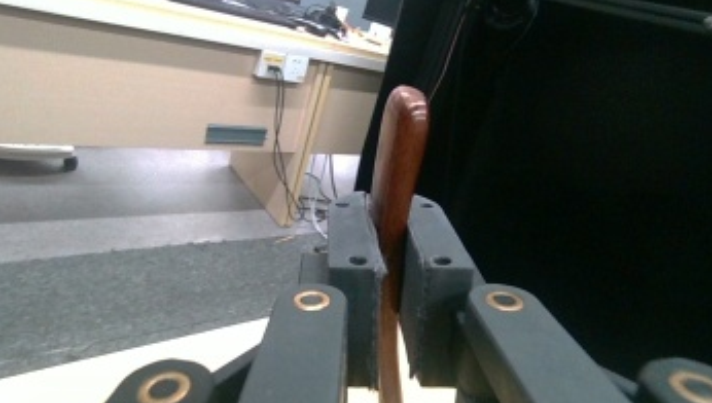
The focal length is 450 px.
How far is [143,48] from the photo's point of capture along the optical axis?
45.76 inches

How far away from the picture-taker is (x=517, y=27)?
4.436 ft

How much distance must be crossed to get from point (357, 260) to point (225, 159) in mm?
2192

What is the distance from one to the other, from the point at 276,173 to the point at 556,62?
3.382 ft

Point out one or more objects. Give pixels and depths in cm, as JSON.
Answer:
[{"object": "desk", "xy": [83, 72], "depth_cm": 111.6}]

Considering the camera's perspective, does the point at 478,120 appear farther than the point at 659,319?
Yes

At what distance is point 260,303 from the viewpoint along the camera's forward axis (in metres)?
1.34

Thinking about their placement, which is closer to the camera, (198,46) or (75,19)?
(75,19)

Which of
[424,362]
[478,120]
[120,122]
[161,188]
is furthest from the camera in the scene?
[161,188]

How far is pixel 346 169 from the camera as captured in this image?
6.573 ft

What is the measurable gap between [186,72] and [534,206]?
109.4cm

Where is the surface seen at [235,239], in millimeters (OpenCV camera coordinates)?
(-434, 137, 1585)

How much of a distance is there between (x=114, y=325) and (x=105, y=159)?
97.7cm

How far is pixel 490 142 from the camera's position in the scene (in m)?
1.49

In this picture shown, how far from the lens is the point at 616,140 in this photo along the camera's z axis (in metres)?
1.17

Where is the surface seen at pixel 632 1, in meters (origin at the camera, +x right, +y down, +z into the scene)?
(0.646, -0.470, 1.072)

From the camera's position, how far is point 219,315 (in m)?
1.24

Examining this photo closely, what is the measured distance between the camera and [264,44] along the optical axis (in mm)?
1330
